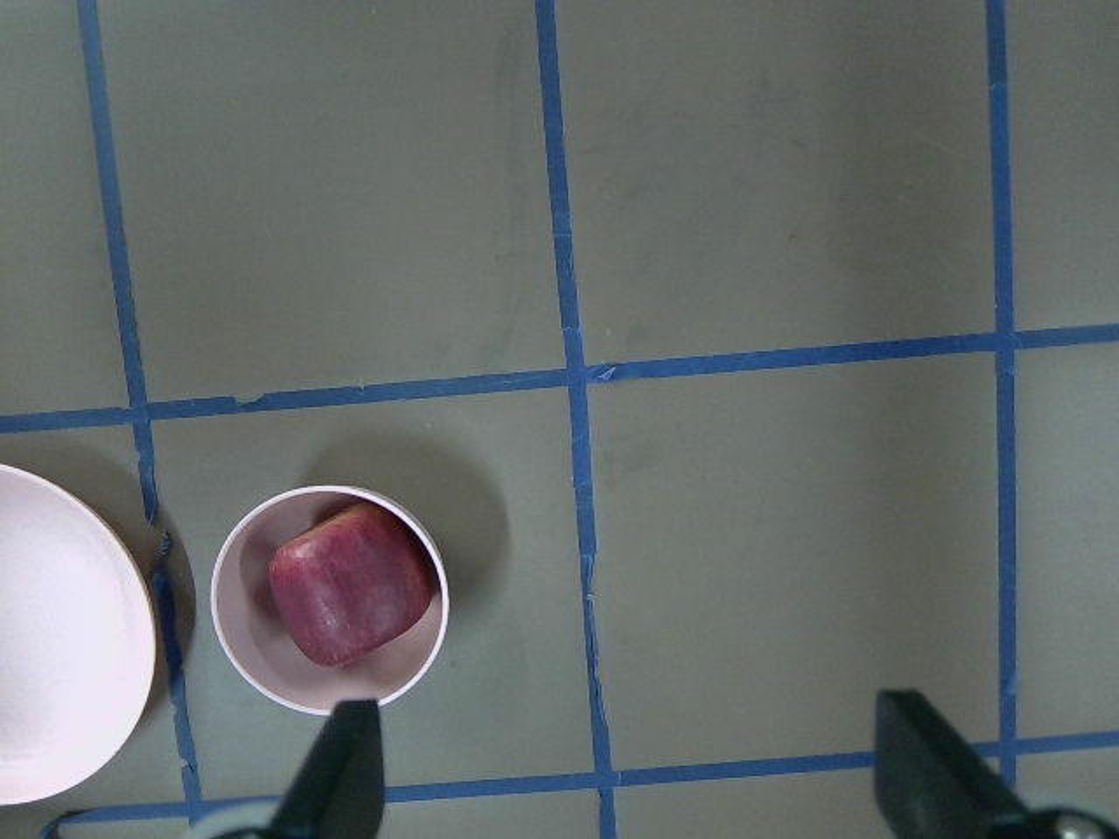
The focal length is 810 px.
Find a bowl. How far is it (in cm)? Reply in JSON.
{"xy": [257, 645], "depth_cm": 42.0}
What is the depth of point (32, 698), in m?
0.462
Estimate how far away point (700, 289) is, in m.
0.440
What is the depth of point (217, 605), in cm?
40.5
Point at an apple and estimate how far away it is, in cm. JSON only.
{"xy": [352, 584], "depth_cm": 39.3}
